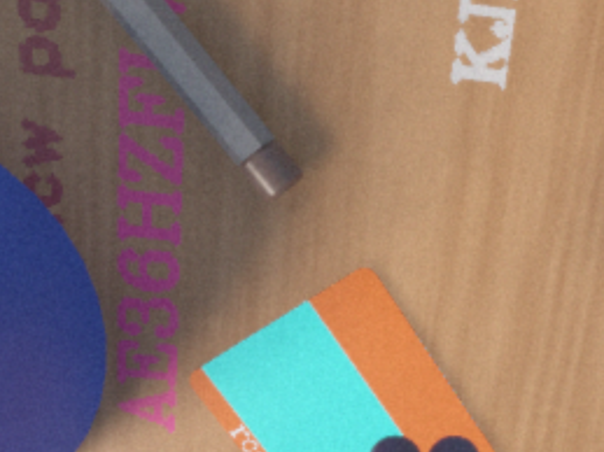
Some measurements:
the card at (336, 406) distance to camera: 0.149 m.
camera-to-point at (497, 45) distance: 0.130 m.
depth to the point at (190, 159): 0.145 m.
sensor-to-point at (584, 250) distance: 0.133 m.
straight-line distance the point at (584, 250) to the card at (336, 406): 0.072 m.
